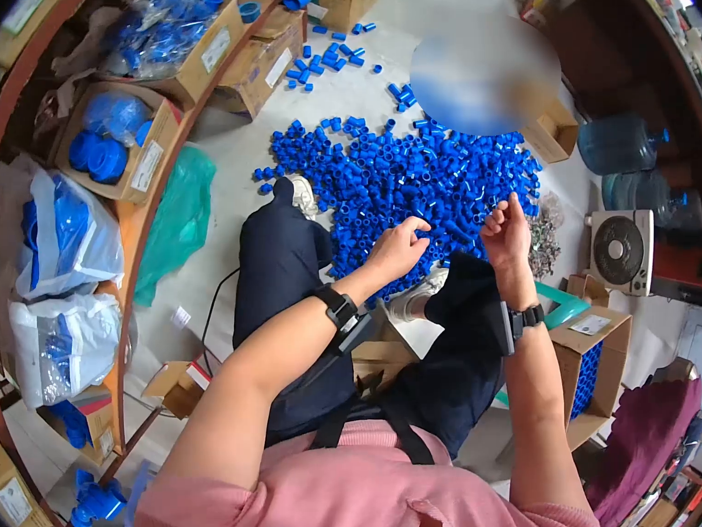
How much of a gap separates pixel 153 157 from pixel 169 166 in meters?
0.058

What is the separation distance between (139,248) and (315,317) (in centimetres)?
43.5

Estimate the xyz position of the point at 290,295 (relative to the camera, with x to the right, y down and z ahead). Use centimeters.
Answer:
(-7.7, 4.0, 35.1)

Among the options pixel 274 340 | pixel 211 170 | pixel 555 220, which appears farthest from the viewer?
pixel 555 220

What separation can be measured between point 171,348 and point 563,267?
1.556 metres

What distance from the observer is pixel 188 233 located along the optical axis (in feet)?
2.480

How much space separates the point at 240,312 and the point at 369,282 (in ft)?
0.576

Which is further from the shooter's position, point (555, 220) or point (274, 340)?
point (555, 220)

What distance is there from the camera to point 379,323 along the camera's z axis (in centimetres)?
86.9

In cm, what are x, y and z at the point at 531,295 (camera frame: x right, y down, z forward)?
(24.1, 4.1, 32.1)

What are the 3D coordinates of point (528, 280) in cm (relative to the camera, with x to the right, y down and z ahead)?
(23.9, 2.2, 32.6)

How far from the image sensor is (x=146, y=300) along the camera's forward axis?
67.5 centimetres

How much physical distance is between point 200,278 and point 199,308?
99 mm

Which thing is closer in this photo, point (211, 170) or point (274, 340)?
point (274, 340)

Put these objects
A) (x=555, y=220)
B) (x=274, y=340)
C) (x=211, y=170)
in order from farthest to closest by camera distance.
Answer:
(x=555, y=220), (x=211, y=170), (x=274, y=340)

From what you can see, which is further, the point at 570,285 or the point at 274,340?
the point at 570,285

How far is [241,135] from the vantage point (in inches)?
30.22

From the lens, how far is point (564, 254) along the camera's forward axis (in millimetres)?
944

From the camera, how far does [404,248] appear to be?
0.384 metres

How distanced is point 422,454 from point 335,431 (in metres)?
0.118

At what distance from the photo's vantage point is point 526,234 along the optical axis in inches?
13.52

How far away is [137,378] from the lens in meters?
0.763

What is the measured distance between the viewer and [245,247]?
367 millimetres
